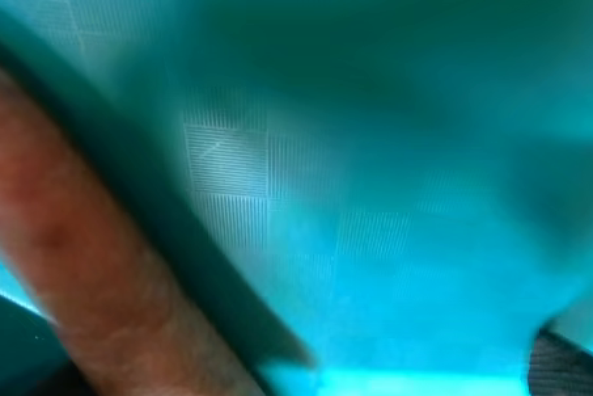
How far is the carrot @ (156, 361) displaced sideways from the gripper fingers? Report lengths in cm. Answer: left by 3.0 cm
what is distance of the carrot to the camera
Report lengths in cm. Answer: approx. 7.4 cm
